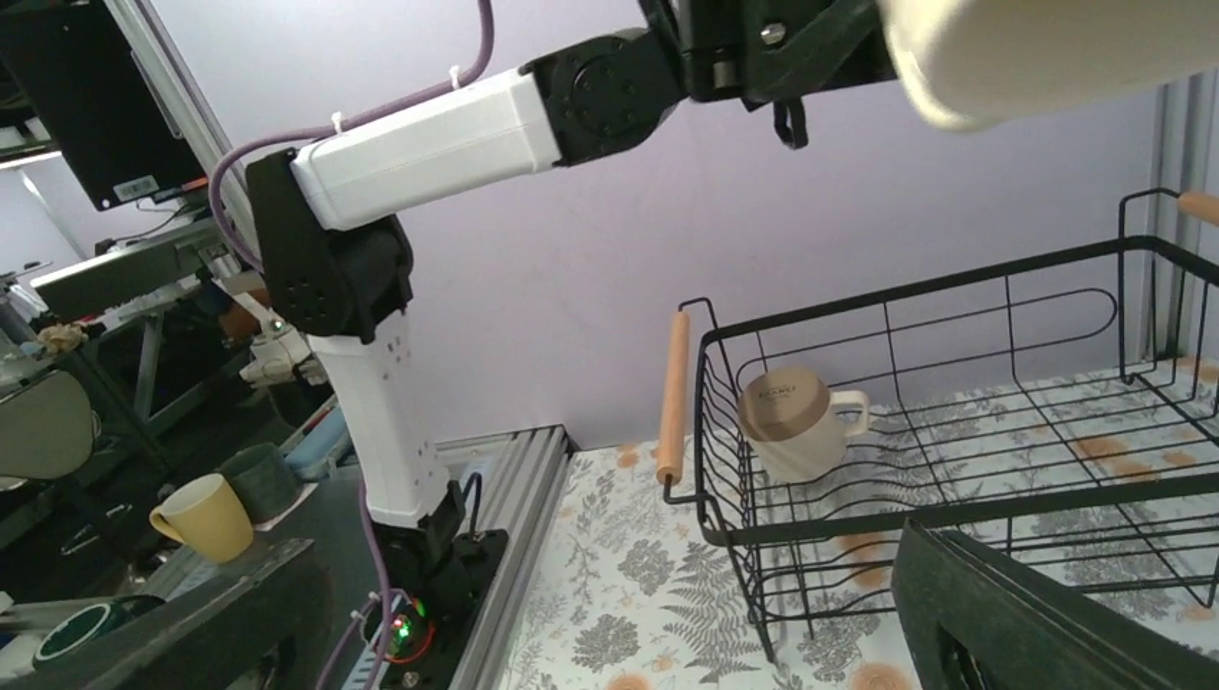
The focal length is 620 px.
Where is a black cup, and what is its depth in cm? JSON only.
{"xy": [256, 470], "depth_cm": 87.5}
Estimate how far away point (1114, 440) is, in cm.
56.8
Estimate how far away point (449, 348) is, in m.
0.869
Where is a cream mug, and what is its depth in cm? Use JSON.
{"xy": [798, 434], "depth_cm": 57.2}
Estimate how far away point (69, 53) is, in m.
0.758
